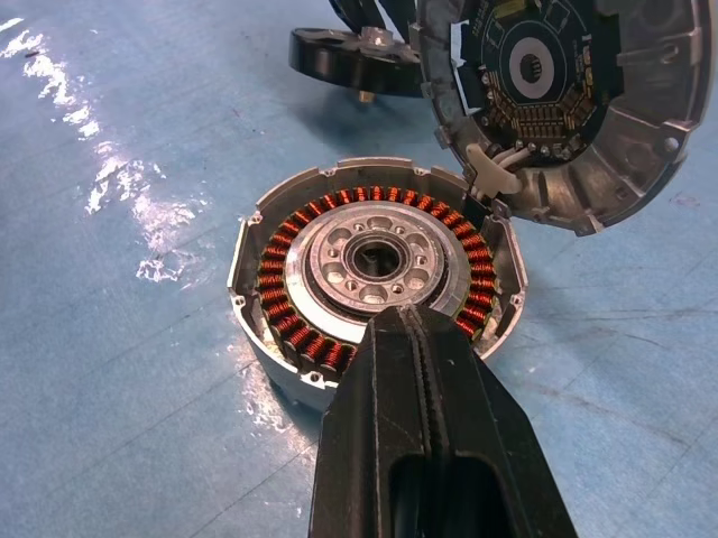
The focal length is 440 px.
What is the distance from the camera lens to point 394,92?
0.656 ft

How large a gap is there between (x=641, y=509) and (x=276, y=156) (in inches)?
7.84

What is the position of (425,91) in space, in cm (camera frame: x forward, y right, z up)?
(15.2, 2.5, 6.2)

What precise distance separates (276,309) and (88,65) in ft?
0.829

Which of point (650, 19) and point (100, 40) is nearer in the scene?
point (650, 19)

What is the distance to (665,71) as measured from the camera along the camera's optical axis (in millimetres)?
87

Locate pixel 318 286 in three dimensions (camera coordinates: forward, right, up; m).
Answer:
(0.137, -0.011, -0.005)

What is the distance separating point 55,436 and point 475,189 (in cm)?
16.3

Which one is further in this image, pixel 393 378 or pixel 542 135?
pixel 542 135

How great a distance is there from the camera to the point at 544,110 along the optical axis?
119 millimetres

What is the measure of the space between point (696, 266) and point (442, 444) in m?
0.169

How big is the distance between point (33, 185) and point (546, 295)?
9.53 inches

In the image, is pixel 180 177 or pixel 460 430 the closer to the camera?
pixel 460 430

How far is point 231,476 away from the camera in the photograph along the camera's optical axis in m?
0.134

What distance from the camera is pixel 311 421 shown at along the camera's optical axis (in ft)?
0.470

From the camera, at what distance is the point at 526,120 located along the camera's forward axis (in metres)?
0.126

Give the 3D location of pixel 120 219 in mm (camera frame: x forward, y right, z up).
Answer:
(200, -106, 24)

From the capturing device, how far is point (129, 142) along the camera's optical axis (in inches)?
9.17

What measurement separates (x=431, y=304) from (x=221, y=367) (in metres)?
0.077

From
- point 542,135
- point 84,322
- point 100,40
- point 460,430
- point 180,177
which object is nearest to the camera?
point 460,430

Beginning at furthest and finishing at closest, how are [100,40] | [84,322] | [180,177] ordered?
1. [100,40]
2. [180,177]
3. [84,322]

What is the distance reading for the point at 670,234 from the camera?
183 millimetres

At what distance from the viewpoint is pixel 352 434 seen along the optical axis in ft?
0.210
